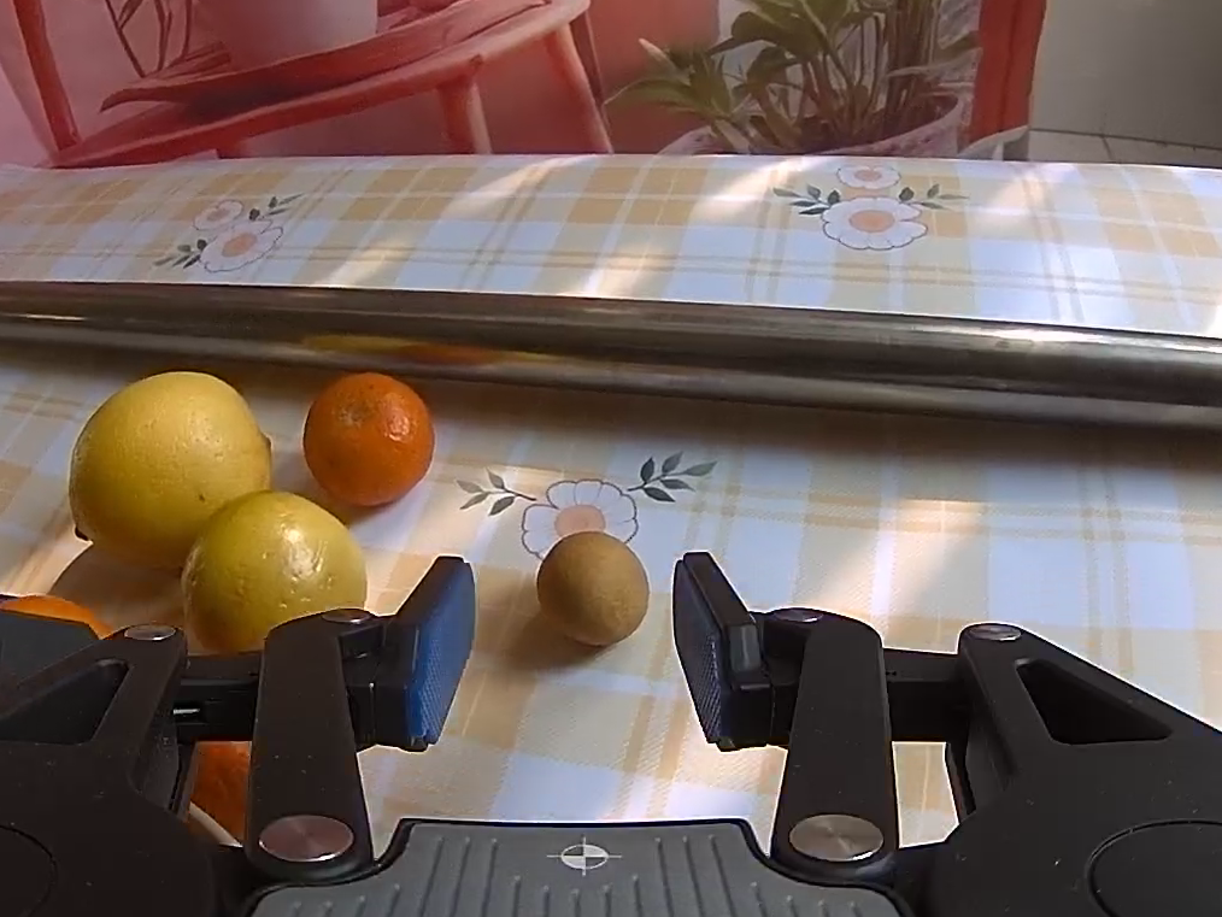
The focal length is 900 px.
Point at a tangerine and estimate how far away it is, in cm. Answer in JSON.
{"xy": [370, 427], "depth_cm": 23.9}
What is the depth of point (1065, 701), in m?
0.07
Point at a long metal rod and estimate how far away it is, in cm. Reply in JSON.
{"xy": [524, 340], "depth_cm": 26.0}
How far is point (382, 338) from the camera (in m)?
0.27
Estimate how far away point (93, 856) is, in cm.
4.9
